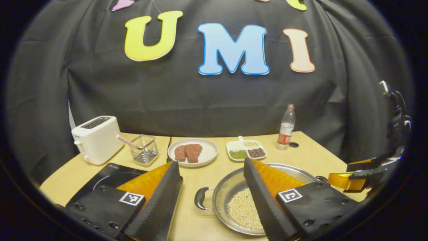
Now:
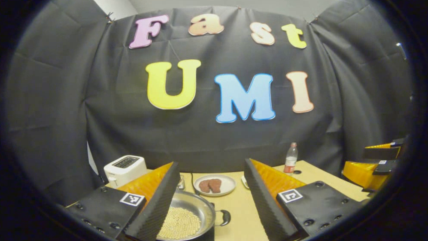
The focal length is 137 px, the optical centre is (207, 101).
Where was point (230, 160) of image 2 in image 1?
[214, 121]
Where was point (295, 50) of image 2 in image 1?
[293, 11]
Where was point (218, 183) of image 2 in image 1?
[198, 150]
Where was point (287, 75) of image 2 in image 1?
[284, 31]
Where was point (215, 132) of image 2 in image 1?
[198, 86]
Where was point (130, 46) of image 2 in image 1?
[113, 9]
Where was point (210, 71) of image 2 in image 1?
[194, 21]
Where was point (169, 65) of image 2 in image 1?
[149, 18]
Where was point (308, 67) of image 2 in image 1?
[308, 28]
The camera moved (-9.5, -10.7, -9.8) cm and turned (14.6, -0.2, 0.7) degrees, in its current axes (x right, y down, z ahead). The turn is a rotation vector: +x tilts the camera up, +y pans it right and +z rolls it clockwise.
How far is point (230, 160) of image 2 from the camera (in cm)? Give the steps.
In image 1: (214, 121)
Lens distortion: too large to triangulate
Depth: about 74.7 cm
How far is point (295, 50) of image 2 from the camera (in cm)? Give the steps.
In image 1: (293, 11)
Lens distortion: too large to triangulate
Depth: about 83.7 cm
